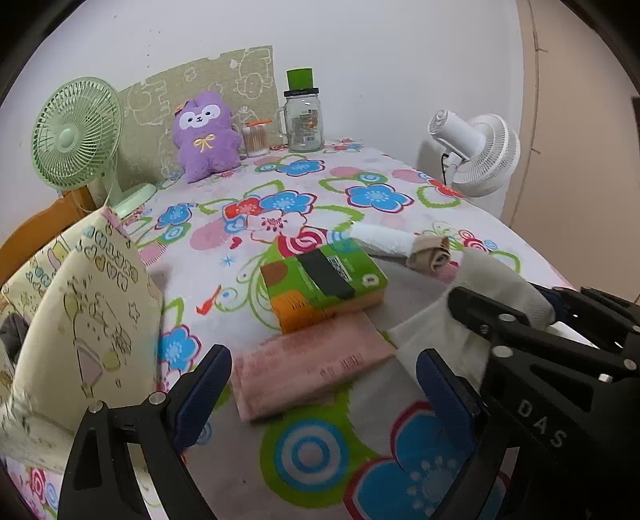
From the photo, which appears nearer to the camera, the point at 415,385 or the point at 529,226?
the point at 415,385

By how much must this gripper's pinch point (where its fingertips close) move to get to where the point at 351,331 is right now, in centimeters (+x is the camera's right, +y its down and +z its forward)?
(1.7, -0.4, 1.3)

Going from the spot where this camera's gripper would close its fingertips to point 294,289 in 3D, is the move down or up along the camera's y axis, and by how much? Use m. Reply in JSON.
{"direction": "up", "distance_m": 0.028}

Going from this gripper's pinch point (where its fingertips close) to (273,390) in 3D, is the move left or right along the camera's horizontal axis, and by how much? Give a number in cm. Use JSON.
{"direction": "left", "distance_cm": 2.5}

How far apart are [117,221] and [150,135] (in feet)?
1.66

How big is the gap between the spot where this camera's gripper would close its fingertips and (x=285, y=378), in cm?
2.8

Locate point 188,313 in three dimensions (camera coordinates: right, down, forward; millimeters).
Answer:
(-105, 26, 172)

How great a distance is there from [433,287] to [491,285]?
0.193 ft

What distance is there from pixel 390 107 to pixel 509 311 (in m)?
0.72

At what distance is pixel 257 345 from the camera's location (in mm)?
149

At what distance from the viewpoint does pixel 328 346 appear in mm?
136

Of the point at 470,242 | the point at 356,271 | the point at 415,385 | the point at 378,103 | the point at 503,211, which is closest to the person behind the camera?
the point at 415,385

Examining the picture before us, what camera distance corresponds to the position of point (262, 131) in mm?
448

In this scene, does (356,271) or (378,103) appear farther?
(378,103)

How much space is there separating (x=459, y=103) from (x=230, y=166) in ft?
2.60

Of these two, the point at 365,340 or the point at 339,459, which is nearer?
the point at 339,459

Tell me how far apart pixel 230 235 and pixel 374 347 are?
18.9 centimetres

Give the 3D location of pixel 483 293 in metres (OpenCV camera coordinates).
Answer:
(0.090, 0.008, 0.117)

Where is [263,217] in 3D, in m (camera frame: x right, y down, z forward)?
(-0.066, -0.070, 0.268)

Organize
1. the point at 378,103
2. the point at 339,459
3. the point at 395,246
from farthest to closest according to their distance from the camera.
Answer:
the point at 378,103, the point at 395,246, the point at 339,459

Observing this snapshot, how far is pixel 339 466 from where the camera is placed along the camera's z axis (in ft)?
0.31

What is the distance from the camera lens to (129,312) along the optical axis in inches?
4.66

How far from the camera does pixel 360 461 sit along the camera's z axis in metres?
0.09

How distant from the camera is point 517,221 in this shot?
900mm

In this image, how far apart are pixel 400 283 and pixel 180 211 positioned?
1.059ft

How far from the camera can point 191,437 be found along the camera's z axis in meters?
0.06

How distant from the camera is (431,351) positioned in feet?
0.31
